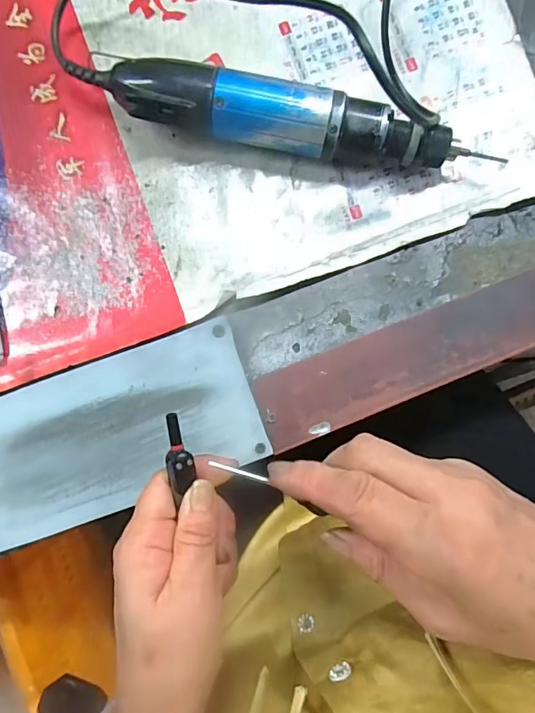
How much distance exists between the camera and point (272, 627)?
318 millimetres

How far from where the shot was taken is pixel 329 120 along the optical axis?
10.80 inches

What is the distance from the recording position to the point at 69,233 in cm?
30.6

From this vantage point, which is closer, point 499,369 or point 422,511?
point 422,511

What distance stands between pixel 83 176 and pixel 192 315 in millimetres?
119

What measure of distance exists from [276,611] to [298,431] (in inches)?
5.24

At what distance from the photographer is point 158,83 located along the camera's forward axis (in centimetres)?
27.7

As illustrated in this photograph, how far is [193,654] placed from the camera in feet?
0.70

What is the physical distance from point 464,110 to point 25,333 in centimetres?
32.9

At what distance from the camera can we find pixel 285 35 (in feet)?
1.04

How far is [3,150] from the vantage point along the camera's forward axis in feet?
1.02

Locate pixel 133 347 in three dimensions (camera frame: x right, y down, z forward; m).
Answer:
(-0.086, -0.006, 0.297)

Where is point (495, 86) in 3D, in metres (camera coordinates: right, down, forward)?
(0.155, -0.183, 0.315)

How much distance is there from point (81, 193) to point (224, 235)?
0.10 m

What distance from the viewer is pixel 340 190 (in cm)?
30.9

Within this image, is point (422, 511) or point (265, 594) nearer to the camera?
point (422, 511)

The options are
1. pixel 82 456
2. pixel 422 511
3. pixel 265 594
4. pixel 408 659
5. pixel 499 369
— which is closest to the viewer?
pixel 422 511

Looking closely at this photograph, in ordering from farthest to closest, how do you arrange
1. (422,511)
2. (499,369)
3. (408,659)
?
(499,369)
(408,659)
(422,511)

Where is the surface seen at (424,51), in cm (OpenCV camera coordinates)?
(10.7, -20.9, 31.6)

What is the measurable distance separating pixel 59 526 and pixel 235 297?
18.0cm

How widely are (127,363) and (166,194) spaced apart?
11.5 centimetres

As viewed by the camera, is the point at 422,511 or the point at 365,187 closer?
the point at 422,511

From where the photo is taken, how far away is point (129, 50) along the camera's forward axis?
314 mm
